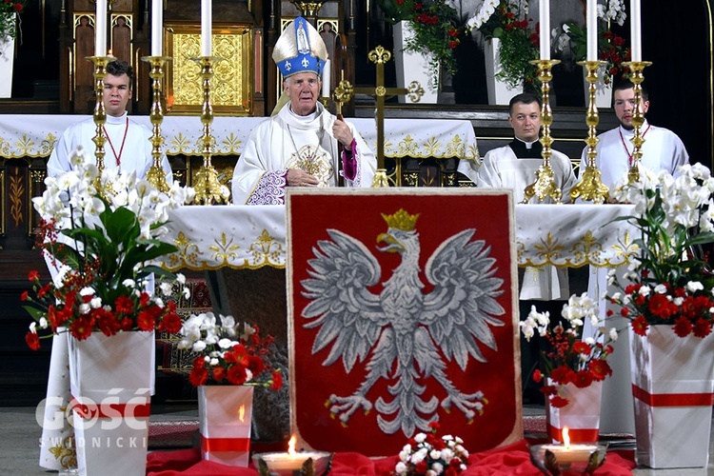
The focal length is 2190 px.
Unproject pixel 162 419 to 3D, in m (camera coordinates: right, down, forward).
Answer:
(-0.98, 0.91, 11.04)

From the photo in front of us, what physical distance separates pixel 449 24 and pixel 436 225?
7.12 m

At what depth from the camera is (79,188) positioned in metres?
7.82

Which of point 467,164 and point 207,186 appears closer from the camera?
point 207,186

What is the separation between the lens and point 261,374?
8.77m

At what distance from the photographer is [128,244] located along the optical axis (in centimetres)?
787

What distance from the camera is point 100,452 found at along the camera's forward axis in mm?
7731

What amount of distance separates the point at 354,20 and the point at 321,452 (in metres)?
7.98

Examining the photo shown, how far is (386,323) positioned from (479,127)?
6797 mm

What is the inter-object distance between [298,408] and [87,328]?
980 mm

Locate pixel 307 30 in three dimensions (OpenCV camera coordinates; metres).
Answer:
(-0.23, -0.97, 10.22)

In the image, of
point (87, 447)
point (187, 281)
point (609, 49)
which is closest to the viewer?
point (87, 447)

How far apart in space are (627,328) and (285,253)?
62.5 inches

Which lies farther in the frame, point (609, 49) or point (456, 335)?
point (609, 49)

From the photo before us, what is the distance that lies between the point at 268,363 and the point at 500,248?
102 cm

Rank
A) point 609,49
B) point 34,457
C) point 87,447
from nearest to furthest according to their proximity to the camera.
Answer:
point 87,447, point 34,457, point 609,49

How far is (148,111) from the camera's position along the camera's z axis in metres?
14.1

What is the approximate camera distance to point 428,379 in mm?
8314

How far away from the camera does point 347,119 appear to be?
1281cm

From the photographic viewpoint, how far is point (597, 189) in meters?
9.04

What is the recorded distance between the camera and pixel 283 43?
10223 millimetres

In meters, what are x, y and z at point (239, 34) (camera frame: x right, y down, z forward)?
(-0.75, -1.29, 13.92)

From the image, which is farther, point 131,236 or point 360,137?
point 360,137
